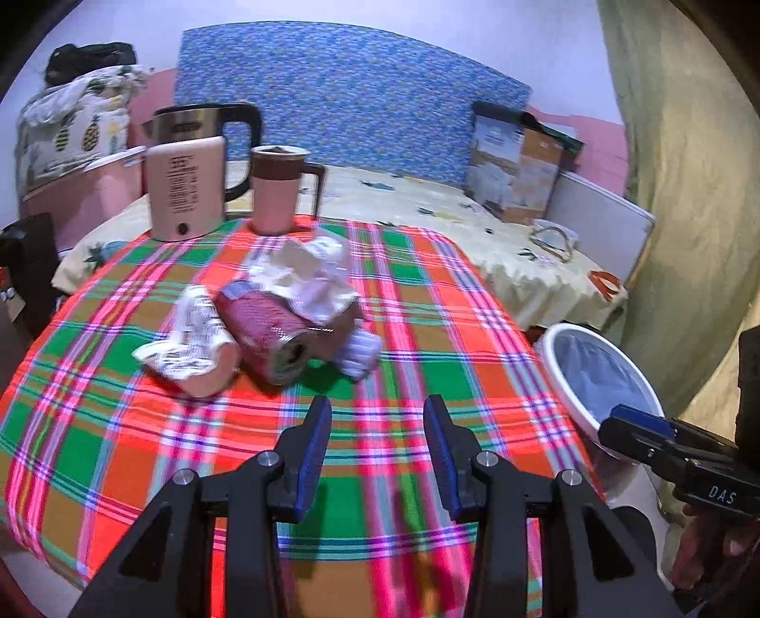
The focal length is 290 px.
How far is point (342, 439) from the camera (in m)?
0.190
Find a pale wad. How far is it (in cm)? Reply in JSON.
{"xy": [362, 351], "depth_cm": 23.0}
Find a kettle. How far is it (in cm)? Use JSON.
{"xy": [209, 133], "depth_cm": 32.3}
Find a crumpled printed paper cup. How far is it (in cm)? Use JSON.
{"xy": [194, 342], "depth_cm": 19.4}
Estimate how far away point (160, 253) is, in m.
0.329
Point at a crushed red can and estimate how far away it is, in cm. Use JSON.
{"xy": [276, 333], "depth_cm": 19.2}
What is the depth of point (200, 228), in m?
0.387
